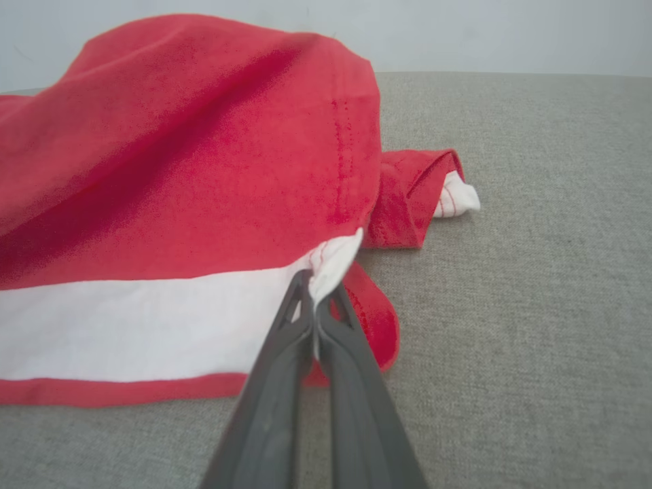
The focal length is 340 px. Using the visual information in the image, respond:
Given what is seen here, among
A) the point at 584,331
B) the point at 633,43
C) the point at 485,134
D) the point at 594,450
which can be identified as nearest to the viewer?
the point at 594,450

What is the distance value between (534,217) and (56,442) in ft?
0.726

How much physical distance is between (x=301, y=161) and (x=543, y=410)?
0.413 feet

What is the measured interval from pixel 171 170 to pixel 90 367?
8.7 cm

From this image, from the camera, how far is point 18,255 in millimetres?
145

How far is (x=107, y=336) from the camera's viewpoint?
0.132 metres

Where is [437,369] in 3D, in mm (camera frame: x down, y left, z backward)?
(45, -40, -116)

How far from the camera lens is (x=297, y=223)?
0.450ft

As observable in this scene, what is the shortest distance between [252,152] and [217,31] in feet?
0.160

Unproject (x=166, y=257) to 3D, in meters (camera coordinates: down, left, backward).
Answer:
(0.006, 0.069, -0.143)

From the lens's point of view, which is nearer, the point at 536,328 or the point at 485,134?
the point at 536,328

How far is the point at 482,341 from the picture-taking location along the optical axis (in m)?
0.121

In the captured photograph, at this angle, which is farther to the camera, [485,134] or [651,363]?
[485,134]

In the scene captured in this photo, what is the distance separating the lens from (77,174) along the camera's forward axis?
13.1cm

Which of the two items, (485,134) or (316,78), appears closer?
(316,78)

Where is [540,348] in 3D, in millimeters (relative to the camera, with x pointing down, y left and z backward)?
(38, -78, -117)

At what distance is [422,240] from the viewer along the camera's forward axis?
154 mm

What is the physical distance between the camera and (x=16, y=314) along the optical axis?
0.140 meters

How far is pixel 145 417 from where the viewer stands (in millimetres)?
116

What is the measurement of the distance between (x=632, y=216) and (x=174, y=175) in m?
0.215

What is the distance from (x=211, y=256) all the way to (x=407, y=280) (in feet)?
0.276

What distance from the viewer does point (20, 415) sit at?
0.395 feet

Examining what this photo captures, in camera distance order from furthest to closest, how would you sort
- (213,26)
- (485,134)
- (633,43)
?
1. (633,43)
2. (485,134)
3. (213,26)
